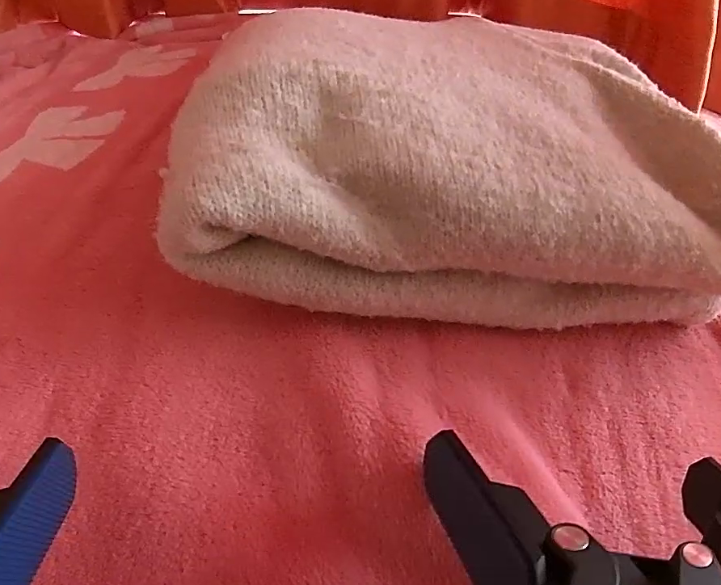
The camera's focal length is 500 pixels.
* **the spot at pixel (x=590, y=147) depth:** 163 millimeters
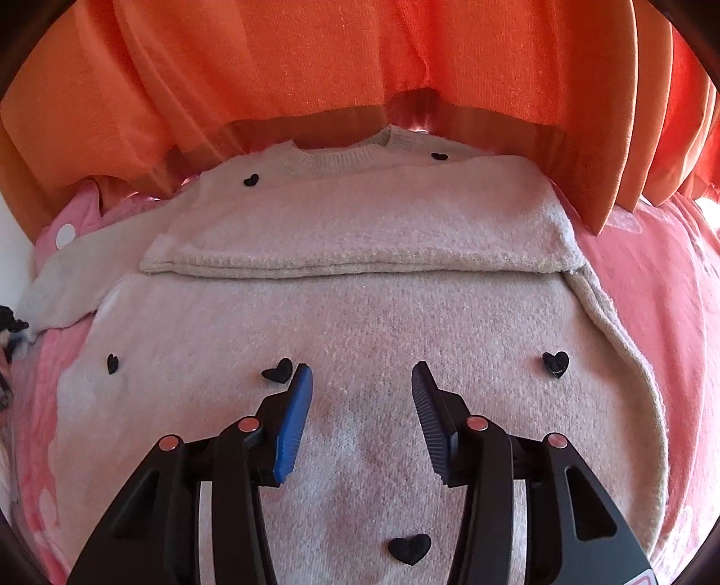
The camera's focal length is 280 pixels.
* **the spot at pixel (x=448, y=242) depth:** 200 millimeters
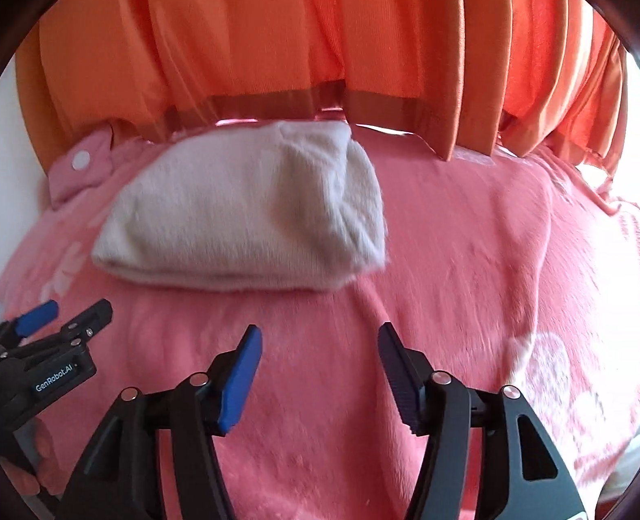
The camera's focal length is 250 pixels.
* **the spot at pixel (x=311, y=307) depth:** 181 millimeters
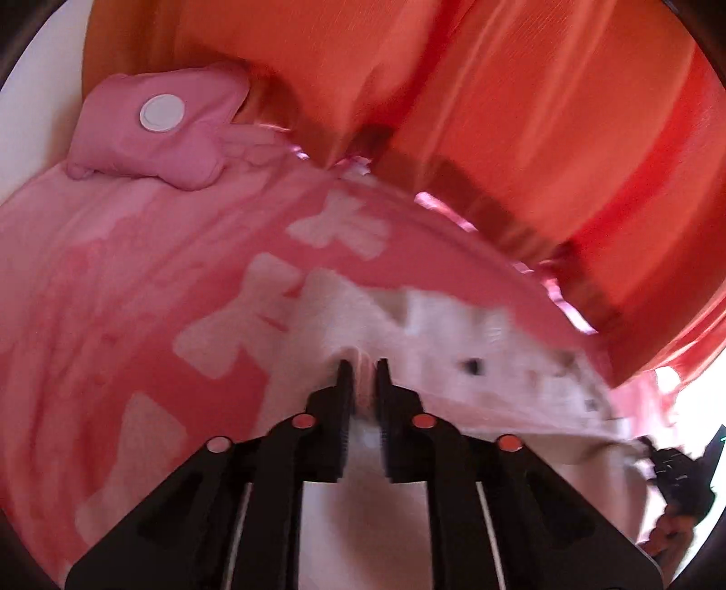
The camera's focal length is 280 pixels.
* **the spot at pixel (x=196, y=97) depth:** 182 millimeters
